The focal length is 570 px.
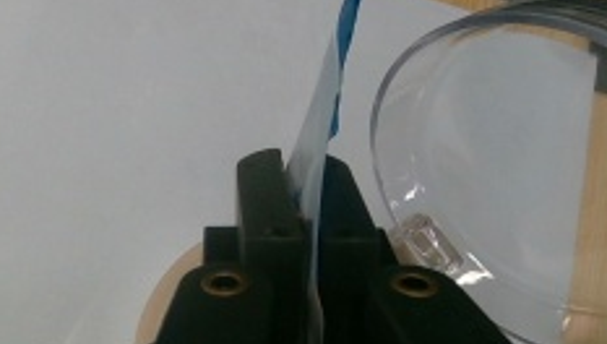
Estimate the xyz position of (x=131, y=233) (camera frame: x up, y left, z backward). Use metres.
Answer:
(-0.027, 0.077, -0.245)

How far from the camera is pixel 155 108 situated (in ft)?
0.874

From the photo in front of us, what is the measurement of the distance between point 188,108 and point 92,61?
52 millimetres

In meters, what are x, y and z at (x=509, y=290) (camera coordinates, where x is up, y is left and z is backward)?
(-0.030, -0.052, -0.146)

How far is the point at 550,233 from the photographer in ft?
0.958

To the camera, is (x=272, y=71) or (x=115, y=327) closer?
(x=115, y=327)

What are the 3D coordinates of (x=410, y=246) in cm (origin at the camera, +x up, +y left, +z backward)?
(-2.0, -2.8, -15.5)

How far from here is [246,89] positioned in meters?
0.279

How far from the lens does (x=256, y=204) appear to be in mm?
95

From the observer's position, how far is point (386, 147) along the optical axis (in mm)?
140

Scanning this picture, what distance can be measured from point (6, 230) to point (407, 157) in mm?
182

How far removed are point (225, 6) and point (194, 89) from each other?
0.163 ft

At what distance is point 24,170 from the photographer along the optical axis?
0.244 m

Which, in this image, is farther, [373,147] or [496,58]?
[496,58]

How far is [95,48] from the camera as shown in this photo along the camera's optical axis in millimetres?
270

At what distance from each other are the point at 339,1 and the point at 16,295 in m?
0.214

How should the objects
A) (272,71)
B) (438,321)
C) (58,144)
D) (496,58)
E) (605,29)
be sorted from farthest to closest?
1. (496,58)
2. (272,71)
3. (58,144)
4. (605,29)
5. (438,321)

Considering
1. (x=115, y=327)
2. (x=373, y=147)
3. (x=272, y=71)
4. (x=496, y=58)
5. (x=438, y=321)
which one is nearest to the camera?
(x=438, y=321)

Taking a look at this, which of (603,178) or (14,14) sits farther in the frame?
(603,178)

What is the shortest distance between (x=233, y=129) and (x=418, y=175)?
5.53 inches

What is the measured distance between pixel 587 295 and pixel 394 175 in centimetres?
19.2

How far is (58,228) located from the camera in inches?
9.41

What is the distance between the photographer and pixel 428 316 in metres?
0.072
